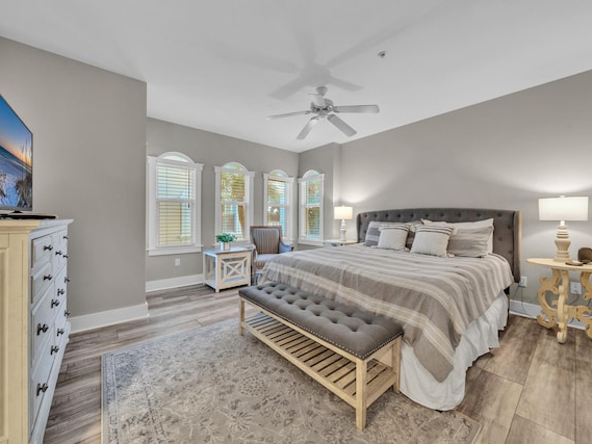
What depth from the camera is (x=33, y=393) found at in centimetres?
121

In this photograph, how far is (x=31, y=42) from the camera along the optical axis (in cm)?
241

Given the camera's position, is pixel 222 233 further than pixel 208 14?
Yes

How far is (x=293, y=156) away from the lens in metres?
5.90

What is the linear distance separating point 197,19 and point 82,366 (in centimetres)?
291

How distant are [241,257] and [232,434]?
9.75 ft

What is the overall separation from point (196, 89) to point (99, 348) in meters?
2.94

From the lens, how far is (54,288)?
1.72 metres

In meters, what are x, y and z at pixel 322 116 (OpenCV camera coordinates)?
(0.32, -1.25, 3.02)

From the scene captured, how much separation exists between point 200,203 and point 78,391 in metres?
3.11

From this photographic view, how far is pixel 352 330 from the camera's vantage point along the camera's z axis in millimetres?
1632

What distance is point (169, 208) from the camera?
4.29 meters

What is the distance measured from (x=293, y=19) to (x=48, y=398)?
3.03 meters

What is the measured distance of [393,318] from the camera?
177 cm

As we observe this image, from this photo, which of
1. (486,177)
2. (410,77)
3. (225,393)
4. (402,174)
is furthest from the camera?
(402,174)

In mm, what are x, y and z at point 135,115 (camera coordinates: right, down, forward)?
(-1820, -1213, 2975)

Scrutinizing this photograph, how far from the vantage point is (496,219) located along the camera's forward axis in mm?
3154

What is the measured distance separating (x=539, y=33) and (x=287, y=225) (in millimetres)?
4653

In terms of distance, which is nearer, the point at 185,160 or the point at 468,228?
the point at 468,228

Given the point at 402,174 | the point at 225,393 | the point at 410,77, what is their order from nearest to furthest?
the point at 225,393
the point at 410,77
the point at 402,174

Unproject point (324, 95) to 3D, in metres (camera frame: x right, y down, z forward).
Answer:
(0.34, -1.49, 2.98)

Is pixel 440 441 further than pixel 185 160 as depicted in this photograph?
No

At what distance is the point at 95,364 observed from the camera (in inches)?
83.4
